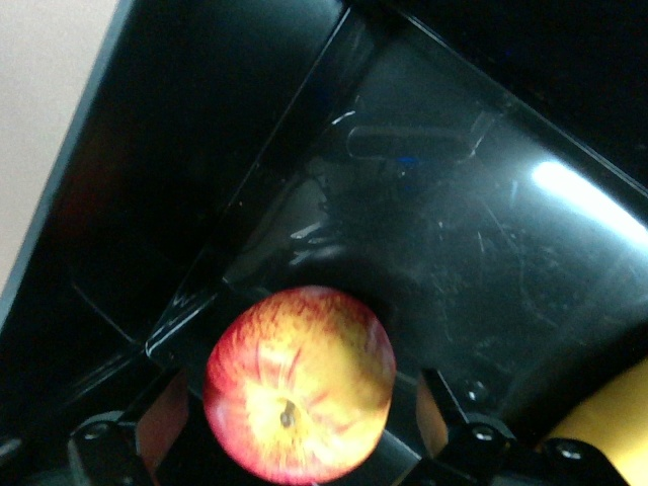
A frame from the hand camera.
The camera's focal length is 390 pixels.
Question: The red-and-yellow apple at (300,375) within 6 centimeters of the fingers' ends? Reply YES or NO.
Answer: YES

